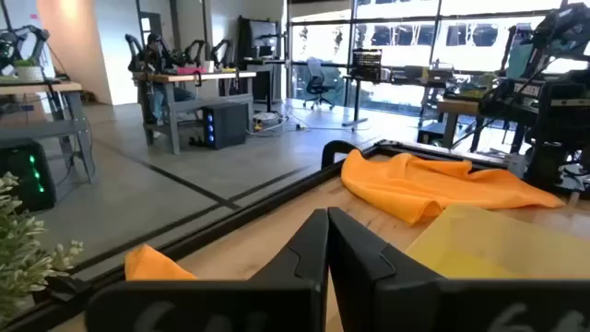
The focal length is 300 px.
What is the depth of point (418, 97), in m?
4.468
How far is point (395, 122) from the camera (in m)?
4.443
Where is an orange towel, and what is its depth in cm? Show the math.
Location: (410, 185)
Endpoints: (342, 179), (550, 207)
Size in the image = √((550 − 342)² + (207 − 179)²) = 210 px
Real size ≈ 37.5 cm
Distance from the camera = focal length × real size / size in the image = 300 × 37.5 / 210 = 53.6 cm
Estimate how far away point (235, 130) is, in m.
3.739
